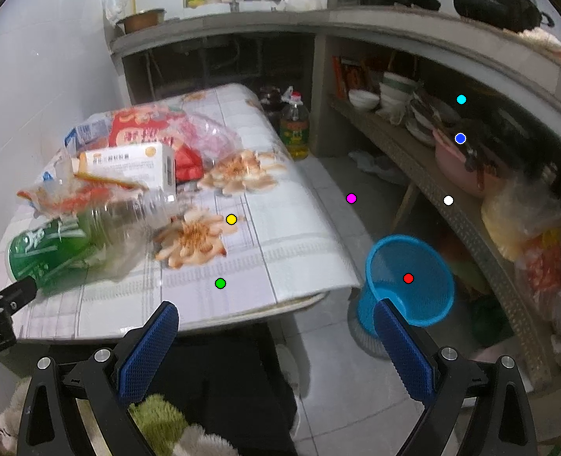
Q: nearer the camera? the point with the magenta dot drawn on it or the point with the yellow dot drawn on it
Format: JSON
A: {"result": "point with the yellow dot drawn on it"}
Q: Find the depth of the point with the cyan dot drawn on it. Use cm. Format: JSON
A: {"result_cm": 62.4}
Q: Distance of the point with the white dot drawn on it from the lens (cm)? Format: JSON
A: {"result_cm": 49.0}
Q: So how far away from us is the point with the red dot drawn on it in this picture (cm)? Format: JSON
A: {"result_cm": 65.0}
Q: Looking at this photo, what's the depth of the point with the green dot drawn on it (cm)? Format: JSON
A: {"result_cm": 20.2}
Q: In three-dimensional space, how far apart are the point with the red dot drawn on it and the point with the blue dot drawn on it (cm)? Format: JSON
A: {"result_cm": 44.3}
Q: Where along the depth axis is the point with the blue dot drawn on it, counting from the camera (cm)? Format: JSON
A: {"result_cm": 48.8}
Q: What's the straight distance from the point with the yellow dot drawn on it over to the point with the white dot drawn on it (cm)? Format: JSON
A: {"result_cm": 52.7}
